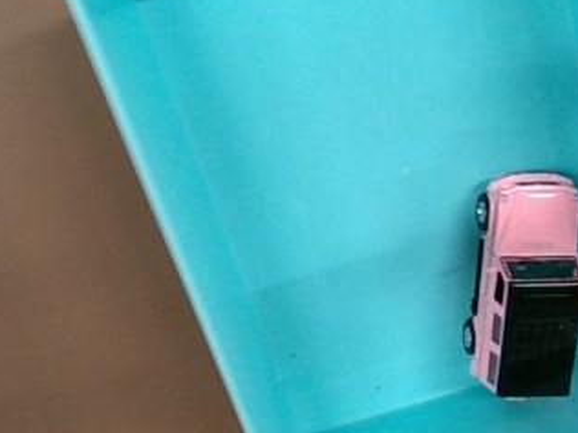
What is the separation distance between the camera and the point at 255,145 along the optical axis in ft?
1.334

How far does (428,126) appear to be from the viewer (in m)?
0.407

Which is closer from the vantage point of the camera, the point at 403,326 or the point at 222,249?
the point at 222,249

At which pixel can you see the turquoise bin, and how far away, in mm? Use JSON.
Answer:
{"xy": [363, 132], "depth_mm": 407}

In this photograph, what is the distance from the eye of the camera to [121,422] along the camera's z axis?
45.6cm

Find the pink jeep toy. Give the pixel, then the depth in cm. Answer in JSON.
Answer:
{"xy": [527, 289], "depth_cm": 38.0}

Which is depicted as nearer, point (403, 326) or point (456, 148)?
point (456, 148)

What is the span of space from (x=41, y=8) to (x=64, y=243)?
0.443 ft

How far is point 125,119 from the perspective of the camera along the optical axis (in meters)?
0.294

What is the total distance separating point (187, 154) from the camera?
1.295 feet

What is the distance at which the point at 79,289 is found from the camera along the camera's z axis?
428 mm

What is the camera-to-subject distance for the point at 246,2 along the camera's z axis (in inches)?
15.17

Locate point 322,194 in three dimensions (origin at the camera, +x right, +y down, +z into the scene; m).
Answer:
(0.019, -0.013, 0.417)

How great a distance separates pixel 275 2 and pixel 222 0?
0.094ft

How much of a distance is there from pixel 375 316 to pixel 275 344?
0.065 m

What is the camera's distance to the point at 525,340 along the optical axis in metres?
0.388

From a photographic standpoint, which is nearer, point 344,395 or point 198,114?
point 198,114

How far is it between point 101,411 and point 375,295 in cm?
19.4

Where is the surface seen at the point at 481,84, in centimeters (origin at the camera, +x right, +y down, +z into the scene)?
(10.7, -7.3, 40.1)
